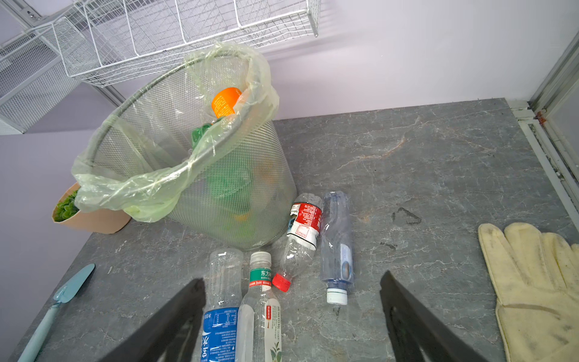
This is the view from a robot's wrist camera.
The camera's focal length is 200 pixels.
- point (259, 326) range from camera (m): 0.309
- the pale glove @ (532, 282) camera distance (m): 0.287
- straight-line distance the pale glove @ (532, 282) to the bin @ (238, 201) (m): 0.432
